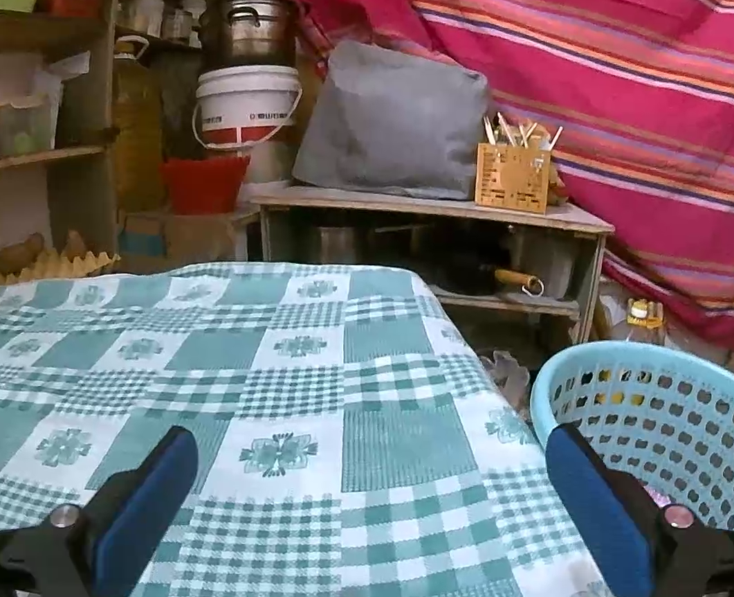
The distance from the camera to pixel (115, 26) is 724 millimetres.
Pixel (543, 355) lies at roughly 1094 millimetres from the camera.
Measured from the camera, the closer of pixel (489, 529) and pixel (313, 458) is pixel (489, 529).
